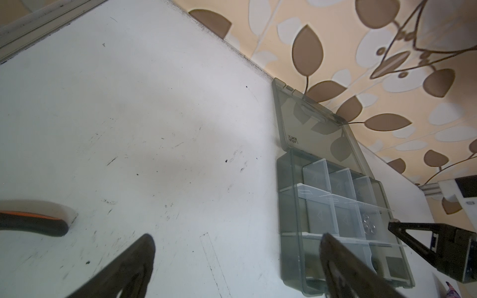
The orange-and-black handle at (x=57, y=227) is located 17 centimeters from the end effector's fingertips.
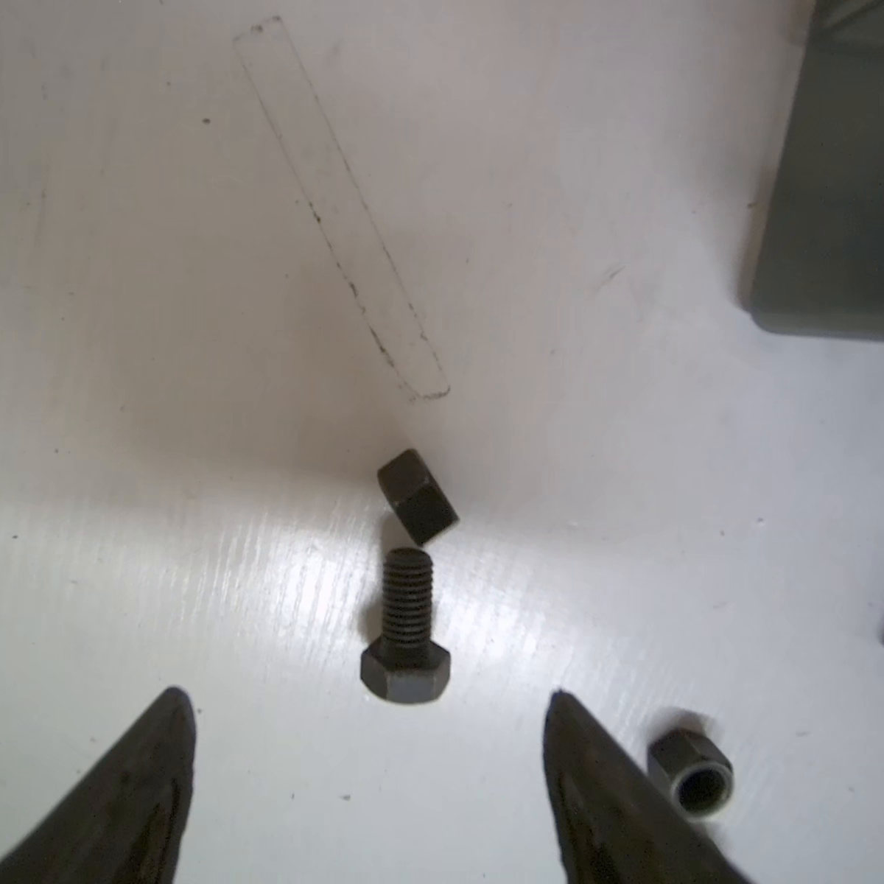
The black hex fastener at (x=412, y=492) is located 4 centimeters from the end effector's fingertips.
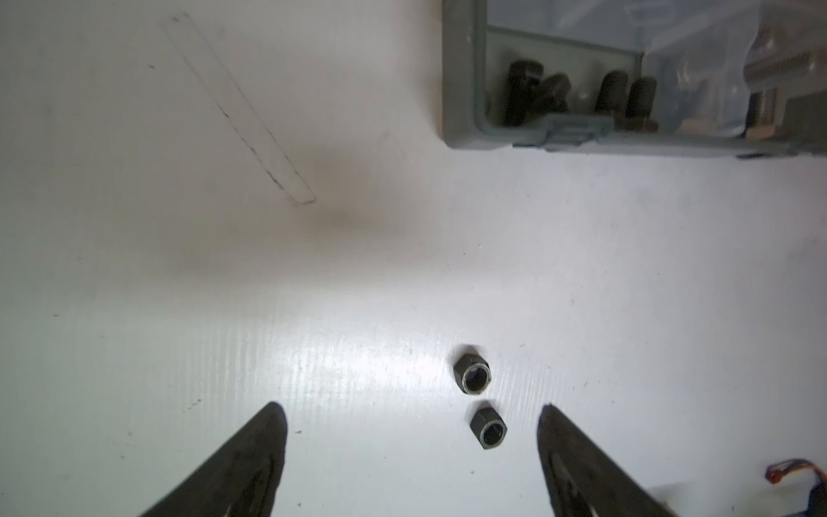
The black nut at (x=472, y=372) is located 10 centimeters from the end effector's fingertips.
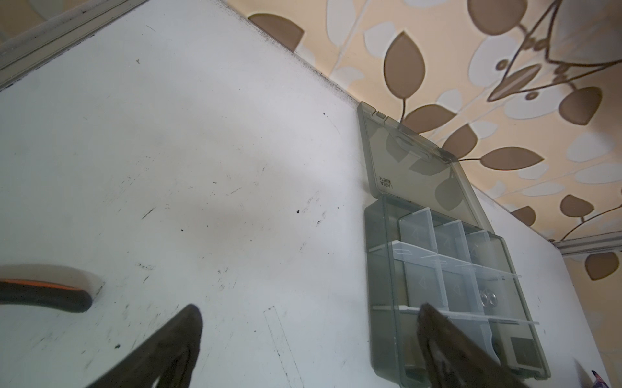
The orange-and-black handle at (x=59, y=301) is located 17 centimeters from the end effector's fingertips.
